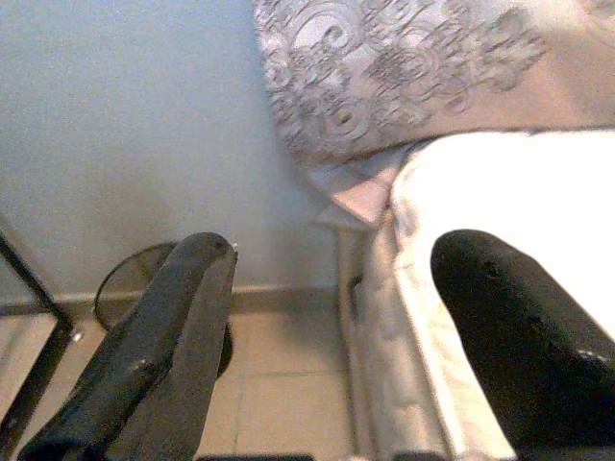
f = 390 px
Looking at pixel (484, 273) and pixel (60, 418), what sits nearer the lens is pixel (60, 418).
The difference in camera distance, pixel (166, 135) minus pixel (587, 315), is sixty-two centimetres.
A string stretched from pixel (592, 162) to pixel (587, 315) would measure thirty-six centimetres.
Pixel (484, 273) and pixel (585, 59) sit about forty centimetres from each other.
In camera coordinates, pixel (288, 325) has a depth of ninety-four centimetres.
